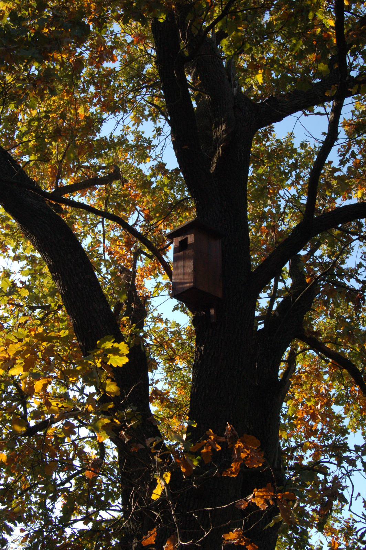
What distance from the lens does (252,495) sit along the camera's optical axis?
2.29 metres

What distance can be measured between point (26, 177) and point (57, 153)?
1085 millimetres

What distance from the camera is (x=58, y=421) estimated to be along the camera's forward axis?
82.7 inches

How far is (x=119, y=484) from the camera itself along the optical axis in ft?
7.69

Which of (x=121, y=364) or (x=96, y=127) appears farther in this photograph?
(x=96, y=127)

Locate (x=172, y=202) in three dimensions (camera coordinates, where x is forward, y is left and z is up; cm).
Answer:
(668, 16, 110)

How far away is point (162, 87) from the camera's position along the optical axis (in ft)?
12.5

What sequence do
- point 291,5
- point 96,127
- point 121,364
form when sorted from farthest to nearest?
point 96,127 > point 291,5 > point 121,364

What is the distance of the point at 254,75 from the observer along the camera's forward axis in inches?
199

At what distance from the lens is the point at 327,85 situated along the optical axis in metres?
4.43

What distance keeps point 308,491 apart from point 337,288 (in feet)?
7.05

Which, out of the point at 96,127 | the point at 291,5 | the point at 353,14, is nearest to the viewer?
the point at 353,14

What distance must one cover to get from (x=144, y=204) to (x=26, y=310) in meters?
2.77

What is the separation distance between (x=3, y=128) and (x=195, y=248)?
3615 millimetres

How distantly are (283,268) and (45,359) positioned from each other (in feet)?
13.6

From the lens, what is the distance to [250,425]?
10.4 ft

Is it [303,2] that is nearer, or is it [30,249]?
[303,2]

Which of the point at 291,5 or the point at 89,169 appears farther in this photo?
the point at 89,169

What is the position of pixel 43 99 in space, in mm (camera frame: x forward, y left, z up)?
(3865, 1231, 1543)

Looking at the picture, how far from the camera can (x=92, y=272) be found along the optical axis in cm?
342

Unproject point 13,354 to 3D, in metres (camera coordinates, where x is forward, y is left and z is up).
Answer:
(2.25, 0.87, -0.41)

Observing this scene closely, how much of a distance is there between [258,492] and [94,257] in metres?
4.68

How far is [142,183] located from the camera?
6.61m
